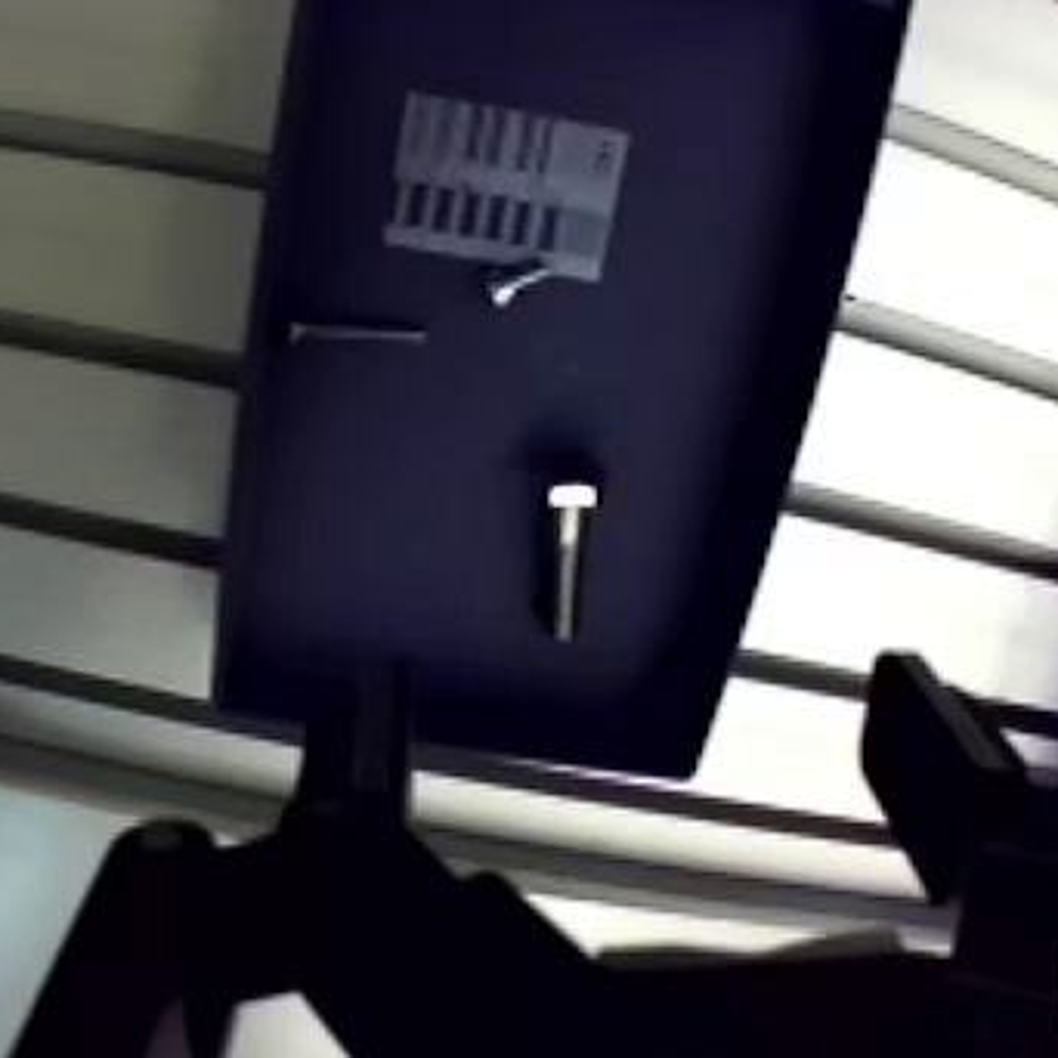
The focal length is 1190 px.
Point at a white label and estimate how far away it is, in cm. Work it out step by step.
Pixel: (505, 180)
Edge pixels: (396, 168), (615, 206)
Size in pixels = sqrt((615 - 396)^2 + (206 - 168)^2) = 222 px
Real size ≈ 5.0 cm
Distance from the camera = focal length * real size / size in pixels = 1190 * 5.0 / 222 = 26.8 cm
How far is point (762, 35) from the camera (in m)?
0.242
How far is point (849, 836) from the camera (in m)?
0.351
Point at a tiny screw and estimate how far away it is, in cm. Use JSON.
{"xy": [518, 283], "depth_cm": 26.3}
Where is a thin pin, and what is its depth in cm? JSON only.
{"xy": [357, 332], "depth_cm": 26.8}
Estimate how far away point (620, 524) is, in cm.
29.5
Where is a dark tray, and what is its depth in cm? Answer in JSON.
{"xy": [694, 440], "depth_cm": 28.5}
